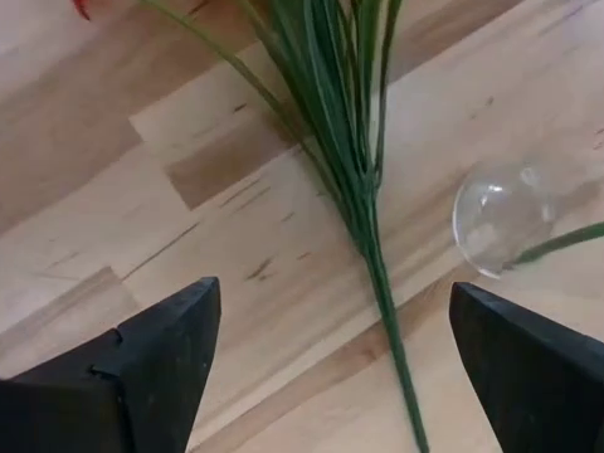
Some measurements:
What's the range from the camera to the point at (181,101)? 6.6 inches.
Looking at this photo, what's the depth of the point at (303,235)? 7.1 inches.
Looking at this photo, what's the depth of the point at (229,287)? 7.0 inches.
Is the point at (144,364) in excess of 5 inches from the lens? No.
